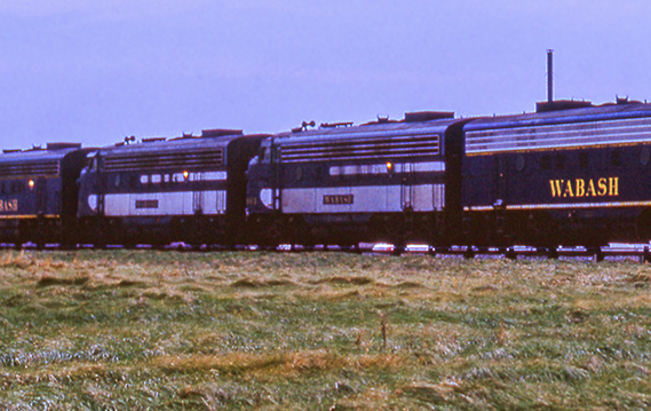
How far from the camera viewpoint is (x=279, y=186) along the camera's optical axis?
51.8 metres

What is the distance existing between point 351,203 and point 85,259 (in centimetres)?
1019

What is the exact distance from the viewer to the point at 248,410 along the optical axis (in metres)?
10.6

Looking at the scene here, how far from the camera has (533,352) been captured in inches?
561

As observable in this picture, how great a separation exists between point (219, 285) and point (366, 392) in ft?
48.9

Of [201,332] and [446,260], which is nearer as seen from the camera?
[201,332]

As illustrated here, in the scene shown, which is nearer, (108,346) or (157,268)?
(108,346)

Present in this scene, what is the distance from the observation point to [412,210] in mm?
46872

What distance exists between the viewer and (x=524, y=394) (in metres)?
11.4

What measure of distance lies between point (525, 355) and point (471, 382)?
226cm

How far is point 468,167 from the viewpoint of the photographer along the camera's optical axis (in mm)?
45089

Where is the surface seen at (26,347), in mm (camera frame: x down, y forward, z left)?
(1510, 14927, 3188)

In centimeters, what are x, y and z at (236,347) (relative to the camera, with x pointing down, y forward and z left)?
(151, 1494, 95)

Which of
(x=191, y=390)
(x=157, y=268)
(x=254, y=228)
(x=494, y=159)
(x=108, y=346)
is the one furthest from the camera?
(x=254, y=228)

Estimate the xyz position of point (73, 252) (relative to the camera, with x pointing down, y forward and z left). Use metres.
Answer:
(1.73, 51.51, 9.31)

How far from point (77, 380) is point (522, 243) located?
3207cm

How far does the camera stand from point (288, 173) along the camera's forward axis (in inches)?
2029

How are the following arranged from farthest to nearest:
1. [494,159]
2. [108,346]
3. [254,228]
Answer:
[254,228] → [494,159] → [108,346]

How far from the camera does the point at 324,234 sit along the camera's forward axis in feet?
167

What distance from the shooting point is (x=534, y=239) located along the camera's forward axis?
1682 inches

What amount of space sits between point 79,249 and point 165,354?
4589 centimetres

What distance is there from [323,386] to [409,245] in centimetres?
3691

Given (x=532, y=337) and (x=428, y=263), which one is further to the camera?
(x=428, y=263)
